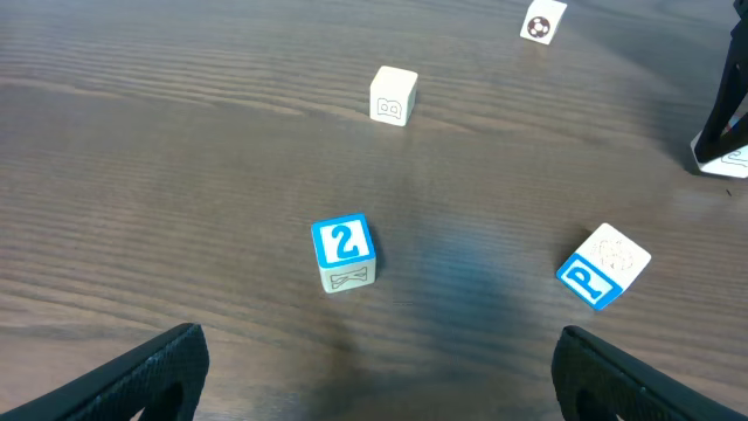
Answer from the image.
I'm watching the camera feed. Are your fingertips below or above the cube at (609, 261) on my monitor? Below.
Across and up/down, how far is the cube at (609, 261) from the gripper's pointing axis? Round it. 0.12 meters right, then 0.04 meters down.
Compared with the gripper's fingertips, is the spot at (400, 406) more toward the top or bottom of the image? Bottom.
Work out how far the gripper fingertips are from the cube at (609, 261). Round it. Roughly 0.16 meters.
